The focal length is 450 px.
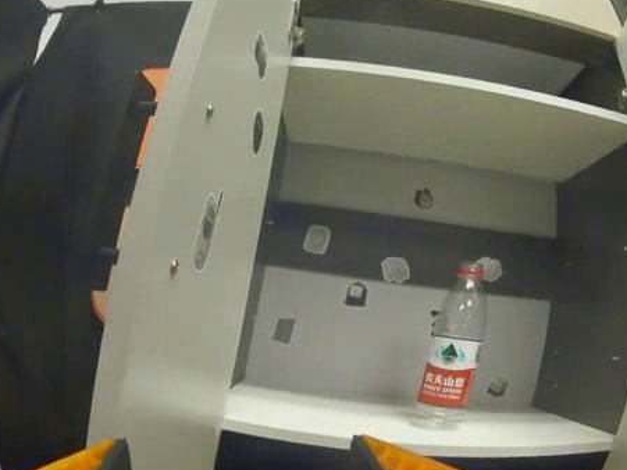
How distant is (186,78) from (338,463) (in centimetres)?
73.2

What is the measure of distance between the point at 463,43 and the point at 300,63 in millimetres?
293

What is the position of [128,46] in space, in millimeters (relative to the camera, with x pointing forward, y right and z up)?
(992, -464, 564)

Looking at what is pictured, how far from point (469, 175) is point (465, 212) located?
0.245 feet

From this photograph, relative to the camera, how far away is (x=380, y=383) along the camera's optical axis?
2.244 feet

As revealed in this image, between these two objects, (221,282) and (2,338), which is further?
(2,338)

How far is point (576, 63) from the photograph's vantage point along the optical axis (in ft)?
1.918

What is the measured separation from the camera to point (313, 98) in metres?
0.584

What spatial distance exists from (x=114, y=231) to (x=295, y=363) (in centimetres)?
49.2

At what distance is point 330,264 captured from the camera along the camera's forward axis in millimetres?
716

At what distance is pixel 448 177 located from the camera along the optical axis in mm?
745

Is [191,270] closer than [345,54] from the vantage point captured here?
Yes

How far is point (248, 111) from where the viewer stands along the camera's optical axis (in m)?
0.325

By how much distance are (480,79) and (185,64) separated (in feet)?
2.127

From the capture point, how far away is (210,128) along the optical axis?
0.245 m

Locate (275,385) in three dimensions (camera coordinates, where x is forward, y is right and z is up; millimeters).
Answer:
(657, -52, -267)

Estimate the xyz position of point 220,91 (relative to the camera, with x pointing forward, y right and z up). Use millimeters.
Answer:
(252, -54, 99)

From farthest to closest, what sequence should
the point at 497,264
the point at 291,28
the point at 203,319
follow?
the point at 497,264
the point at 291,28
the point at 203,319

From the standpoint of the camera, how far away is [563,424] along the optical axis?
51.0cm

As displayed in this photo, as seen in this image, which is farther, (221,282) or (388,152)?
(388,152)

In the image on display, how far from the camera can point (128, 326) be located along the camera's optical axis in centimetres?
17.9

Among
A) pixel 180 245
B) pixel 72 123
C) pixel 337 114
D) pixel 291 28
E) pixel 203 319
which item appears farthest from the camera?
pixel 72 123

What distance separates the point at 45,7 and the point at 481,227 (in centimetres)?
126.9
